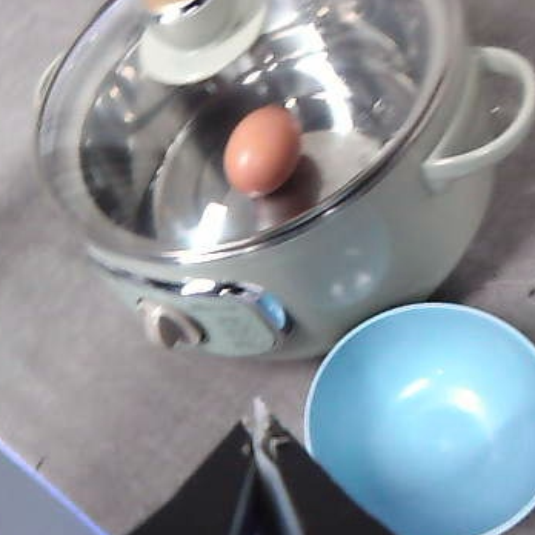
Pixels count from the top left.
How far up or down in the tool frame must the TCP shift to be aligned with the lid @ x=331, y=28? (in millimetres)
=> 75 up
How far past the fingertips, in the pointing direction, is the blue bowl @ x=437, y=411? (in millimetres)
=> 212
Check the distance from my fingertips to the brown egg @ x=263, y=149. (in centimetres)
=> 29.2
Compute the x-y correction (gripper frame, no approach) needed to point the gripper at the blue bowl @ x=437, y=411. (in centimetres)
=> 9.6 right, 11.8 down
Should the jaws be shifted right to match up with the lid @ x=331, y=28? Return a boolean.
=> True
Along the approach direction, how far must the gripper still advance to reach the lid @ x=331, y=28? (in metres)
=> 0.321
